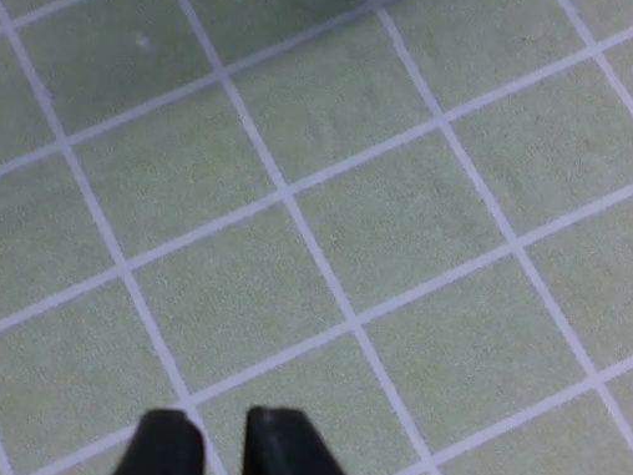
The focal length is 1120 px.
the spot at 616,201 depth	12.1 in.
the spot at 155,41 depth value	12.2 in.
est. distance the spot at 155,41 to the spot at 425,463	5.3 in.
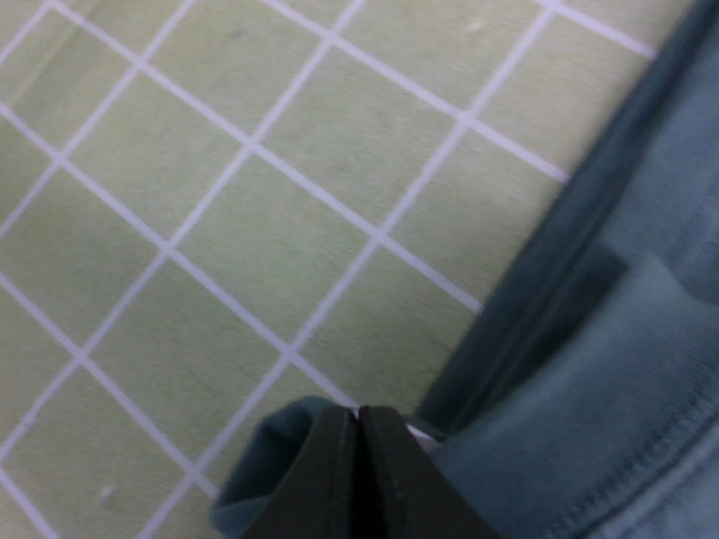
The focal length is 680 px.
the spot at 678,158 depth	6.9 in.
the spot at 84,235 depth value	8.7 in.
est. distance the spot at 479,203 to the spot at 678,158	2.0 in.
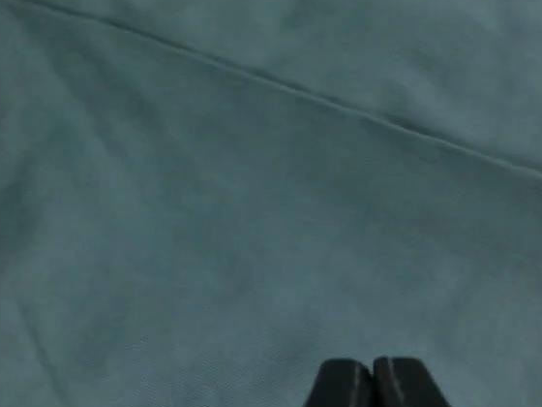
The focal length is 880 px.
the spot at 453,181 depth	9.7 in.
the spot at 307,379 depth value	9.4 in.
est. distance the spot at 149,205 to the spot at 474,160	3.7 in.
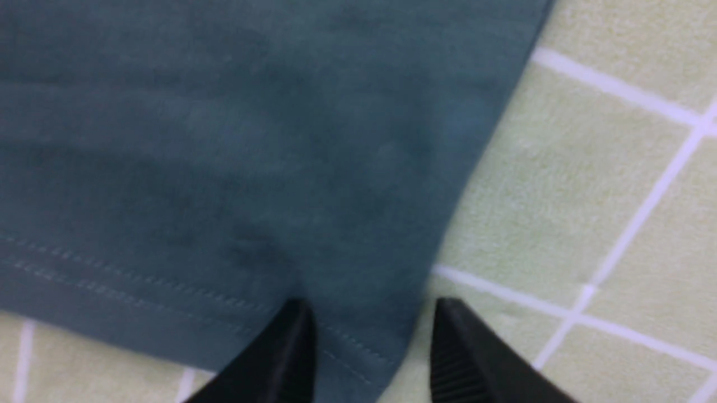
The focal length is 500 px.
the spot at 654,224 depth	4.1 in.
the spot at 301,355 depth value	4.1 in.
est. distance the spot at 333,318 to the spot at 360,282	0.4 in.
